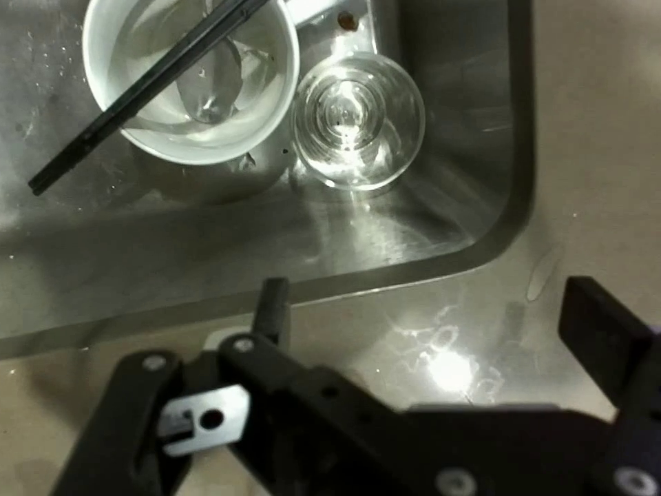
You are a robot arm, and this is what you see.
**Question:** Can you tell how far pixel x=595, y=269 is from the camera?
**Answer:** 20.1 centimeters

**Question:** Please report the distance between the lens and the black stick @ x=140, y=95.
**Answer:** 26.2 centimeters

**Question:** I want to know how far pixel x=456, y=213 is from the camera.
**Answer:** 24.8 centimeters

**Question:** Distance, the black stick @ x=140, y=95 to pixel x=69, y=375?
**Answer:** 14.3 centimeters

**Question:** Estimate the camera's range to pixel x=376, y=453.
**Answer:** 7.4 centimeters

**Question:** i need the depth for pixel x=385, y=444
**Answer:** 7.6 centimeters

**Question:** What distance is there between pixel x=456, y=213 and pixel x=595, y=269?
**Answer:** 6.9 centimeters

